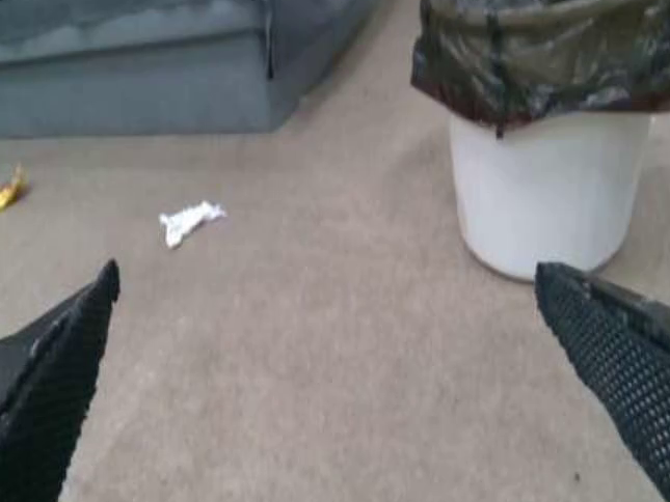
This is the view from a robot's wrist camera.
Query: What's the range from the camera to the white scrap at x=190, y=222?
Result: About 890 mm
Query: Which is closer to where the photo was taken from, point x=245, y=345 or the trash bin at x=552, y=135?
Result: The trash bin at x=552, y=135
Query: Give the depth of point x=319, y=345 relative to the camera.
Result: About 645 mm
